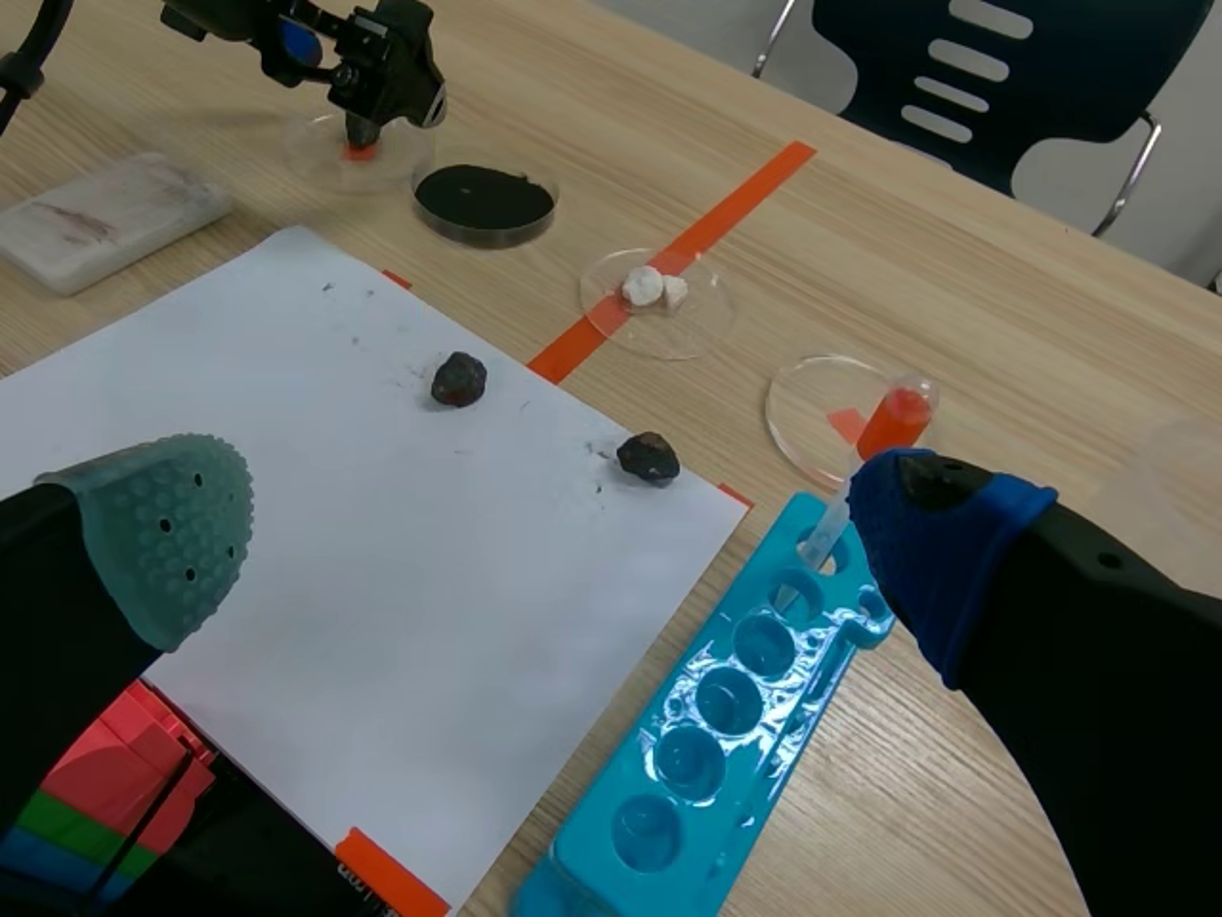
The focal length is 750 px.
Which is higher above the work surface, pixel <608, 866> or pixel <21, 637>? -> pixel <21, 637>
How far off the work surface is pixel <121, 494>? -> ~0.210 m
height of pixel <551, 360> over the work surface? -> ~0.000 m
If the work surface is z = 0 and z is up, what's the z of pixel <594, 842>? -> ~0.040 m
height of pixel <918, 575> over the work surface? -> ~0.205 m
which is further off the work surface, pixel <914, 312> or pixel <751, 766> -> pixel <751, 766>
